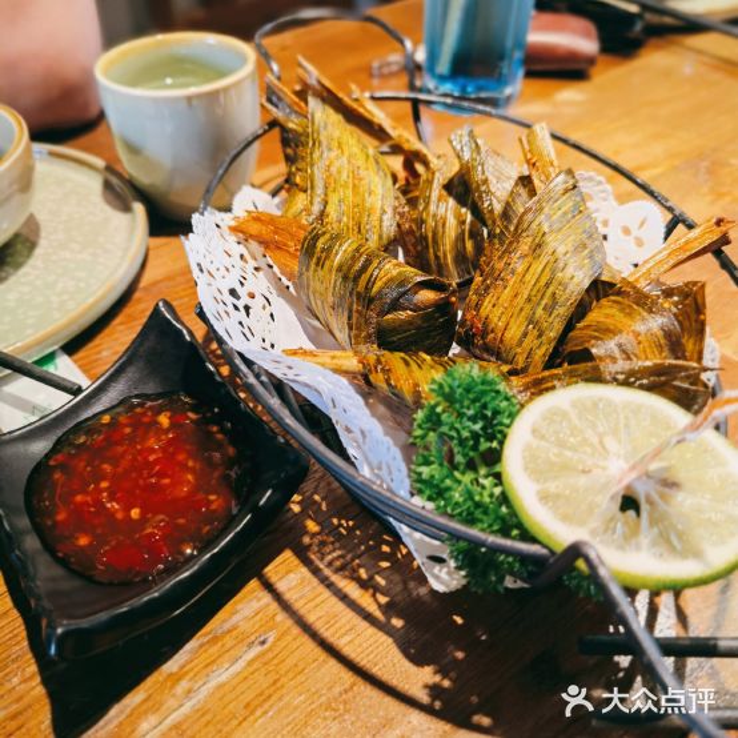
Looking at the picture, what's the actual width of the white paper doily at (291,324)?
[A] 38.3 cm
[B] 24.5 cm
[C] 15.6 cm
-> [C] 15.6 cm
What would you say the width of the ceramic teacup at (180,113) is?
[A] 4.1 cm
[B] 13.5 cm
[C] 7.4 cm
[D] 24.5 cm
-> [C] 7.4 cm
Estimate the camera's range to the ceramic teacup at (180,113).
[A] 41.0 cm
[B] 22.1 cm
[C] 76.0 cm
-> [A] 41.0 cm
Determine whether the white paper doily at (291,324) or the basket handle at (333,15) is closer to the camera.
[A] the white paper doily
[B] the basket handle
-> [A] the white paper doily
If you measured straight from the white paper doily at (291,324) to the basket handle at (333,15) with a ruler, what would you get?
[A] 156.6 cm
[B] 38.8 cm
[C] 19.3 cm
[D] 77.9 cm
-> [C] 19.3 cm
